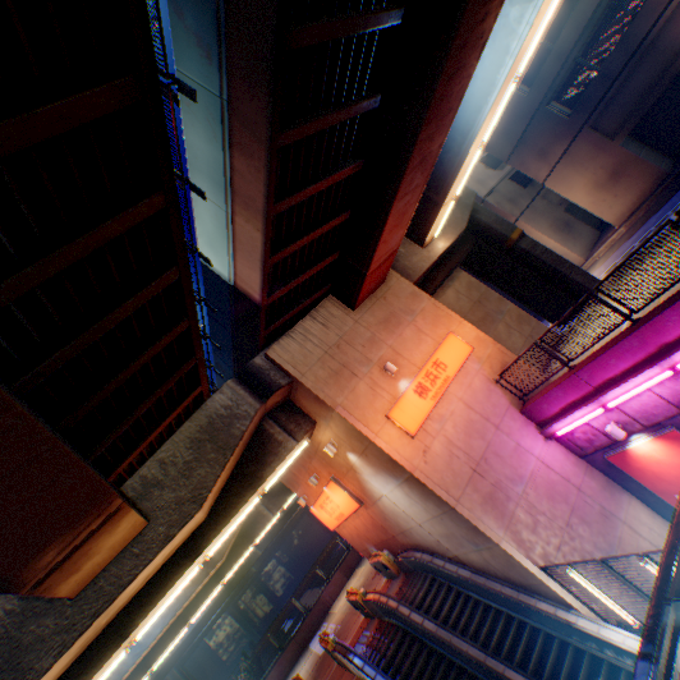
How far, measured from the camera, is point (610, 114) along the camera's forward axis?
24.0 meters

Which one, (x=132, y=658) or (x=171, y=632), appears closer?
(x=132, y=658)

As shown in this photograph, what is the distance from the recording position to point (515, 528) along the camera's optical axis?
1225cm

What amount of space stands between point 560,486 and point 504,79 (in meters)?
12.8

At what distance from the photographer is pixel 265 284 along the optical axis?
1124 centimetres

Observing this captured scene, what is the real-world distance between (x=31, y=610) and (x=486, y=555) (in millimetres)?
11935

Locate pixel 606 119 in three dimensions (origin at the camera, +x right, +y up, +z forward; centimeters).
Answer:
(1633, 1355, 2427)

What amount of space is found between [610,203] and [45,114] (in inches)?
1250

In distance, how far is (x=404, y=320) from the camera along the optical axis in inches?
612

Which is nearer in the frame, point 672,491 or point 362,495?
point 672,491

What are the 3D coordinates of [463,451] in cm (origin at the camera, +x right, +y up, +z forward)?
(392, -351, 1320)

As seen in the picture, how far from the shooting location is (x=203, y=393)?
12623 millimetres

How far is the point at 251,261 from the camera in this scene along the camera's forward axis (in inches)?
423

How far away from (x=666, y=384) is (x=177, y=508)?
13007 millimetres

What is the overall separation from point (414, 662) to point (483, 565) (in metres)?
3.76

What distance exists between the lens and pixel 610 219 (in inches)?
1080

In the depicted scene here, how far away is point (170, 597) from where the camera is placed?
1236 cm

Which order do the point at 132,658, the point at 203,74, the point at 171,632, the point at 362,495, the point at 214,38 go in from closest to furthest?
the point at 214,38
the point at 203,74
the point at 362,495
the point at 132,658
the point at 171,632

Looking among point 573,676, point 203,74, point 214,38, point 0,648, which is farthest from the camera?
point 573,676

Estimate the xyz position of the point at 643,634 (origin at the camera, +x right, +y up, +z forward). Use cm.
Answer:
(318, -307, 445)

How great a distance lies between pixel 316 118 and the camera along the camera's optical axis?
835 cm

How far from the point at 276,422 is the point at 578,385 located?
960 cm
